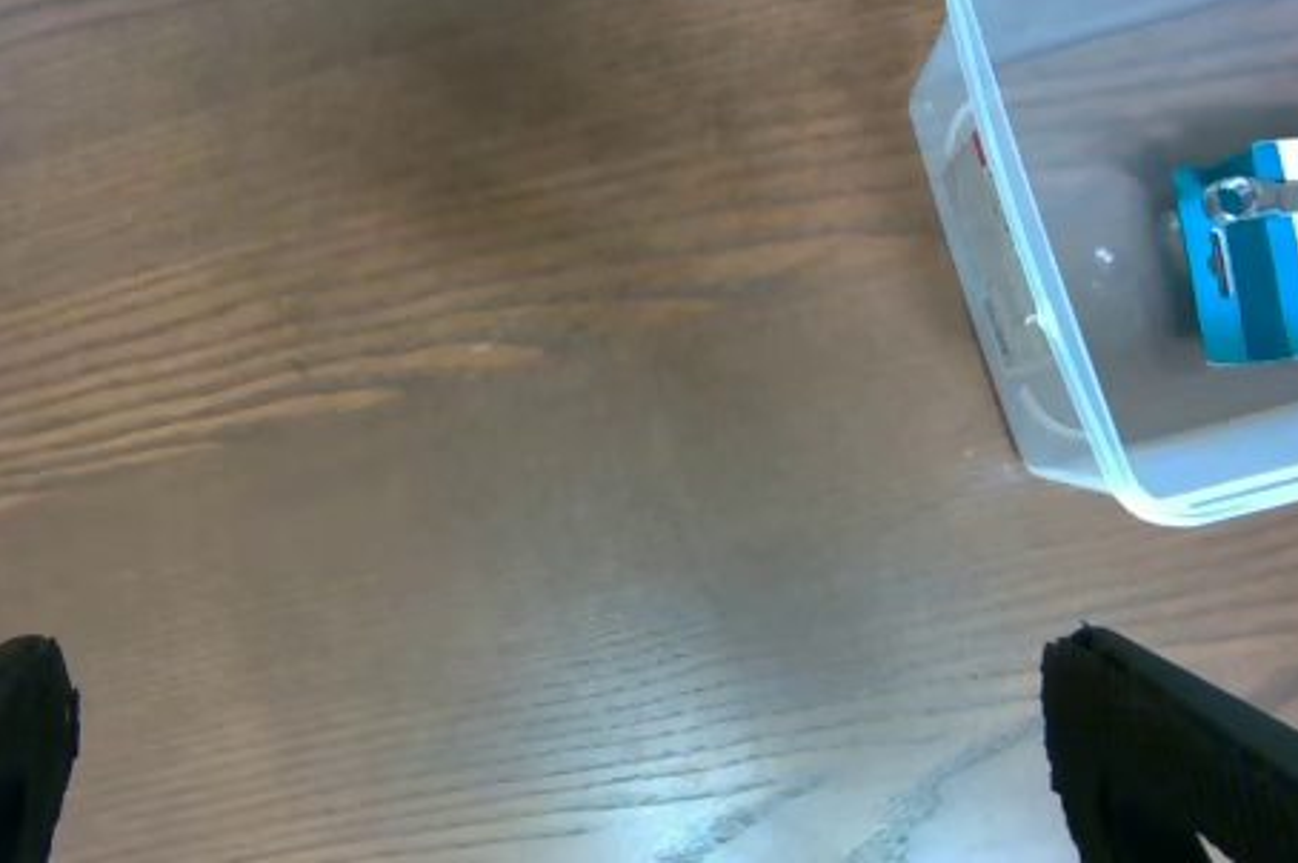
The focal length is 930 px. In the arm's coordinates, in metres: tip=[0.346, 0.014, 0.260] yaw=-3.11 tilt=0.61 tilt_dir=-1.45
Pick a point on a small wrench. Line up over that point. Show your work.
Small wrench: at (1239, 195)
Spot straight below the gripper: (635, 543)
Gap right in the picture ≈ 0.215 m
Gap up in the picture ≈ 0.124 m
Picture right, in the arm's axes = (cos(yaw), sin(yaw)) = (cos(-3.11), sin(-3.11)) = (-1.000, -0.032)
Picture up, in the arm's axes = (-sin(yaw), cos(yaw)) = (0.032, -1.000)
Move = gap right * picture right + gap up * picture up = 0.215 * (-1.000, -0.032) + 0.124 * (0.032, -1.000) = (-0.211, -0.131) m
Target = tip + move = (0.346, 0.014) + (-0.211, -0.131) = (0.135, -0.117) m
Distance to move = sqrt((-0.211)^2 + (-0.131)^2) = 0.248 m
Lined up to begin with (within 0.02 m)? 0.248 >= 0.02, so no
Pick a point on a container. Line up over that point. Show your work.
Container: at (1253, 4)
Spot straight below the gripper: (635, 543)
Gap right in the picture ≈ 0.251 m
Gap up in the picture ≈ 0.216 m
Picture right, in the arm's axes = (cos(yaw), sin(yaw)) = (cos(-3.11), sin(-3.11)) = (-1.000, -0.032)
Picture up, in the arm's axes = (-sin(yaw), cos(yaw)) = (0.032, -1.000)
Move = gap right * picture right + gap up * picture up = 0.251 * (-1.000, -0.032) + 0.216 * (0.032, -1.000) = (-0.244, -0.224) m
Target = tip + move = (0.346, 0.014) + (-0.244, -0.224) = (0.102, -0.210) m
Distance to move = sqrt((-0.244)^2 + (-0.224)^2) = 0.331 m
Lined up to begin with (within 0.02 m)? 0.331 >= 0.02, so no
